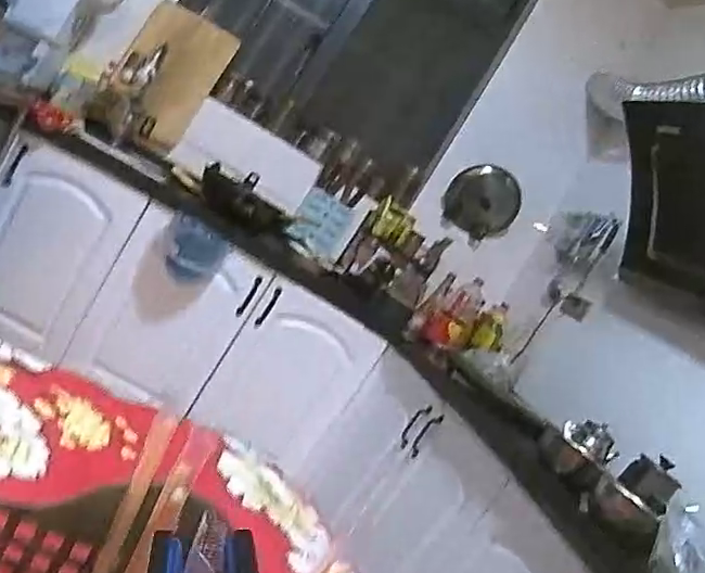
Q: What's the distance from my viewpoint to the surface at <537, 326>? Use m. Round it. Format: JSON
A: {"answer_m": 2.4}
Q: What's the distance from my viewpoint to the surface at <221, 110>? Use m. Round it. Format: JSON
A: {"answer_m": 2.3}
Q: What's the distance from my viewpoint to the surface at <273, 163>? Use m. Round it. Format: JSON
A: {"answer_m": 2.4}
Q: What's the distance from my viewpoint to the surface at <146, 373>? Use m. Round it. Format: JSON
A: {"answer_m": 1.9}
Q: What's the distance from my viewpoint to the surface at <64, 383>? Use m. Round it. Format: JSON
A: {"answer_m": 0.6}
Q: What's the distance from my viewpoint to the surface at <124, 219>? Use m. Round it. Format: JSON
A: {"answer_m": 1.8}
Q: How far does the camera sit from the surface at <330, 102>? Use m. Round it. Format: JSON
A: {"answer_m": 2.5}
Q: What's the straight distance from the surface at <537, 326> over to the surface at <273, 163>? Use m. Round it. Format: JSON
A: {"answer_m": 1.1}
